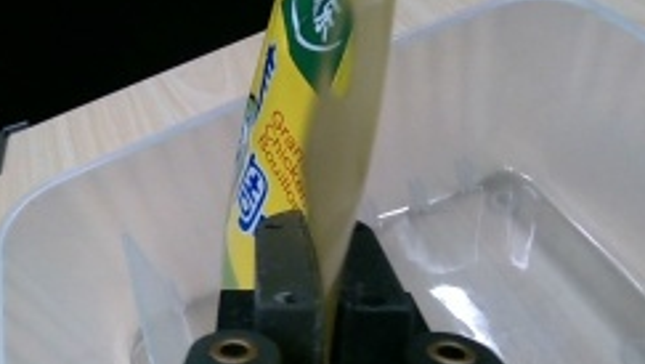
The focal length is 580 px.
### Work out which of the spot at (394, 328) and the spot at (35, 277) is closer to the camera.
The spot at (394, 328).

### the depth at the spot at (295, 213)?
Approximately 9.6 cm.

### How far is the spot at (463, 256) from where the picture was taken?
Approximately 27.0 cm.

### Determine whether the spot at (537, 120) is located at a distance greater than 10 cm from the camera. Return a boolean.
True

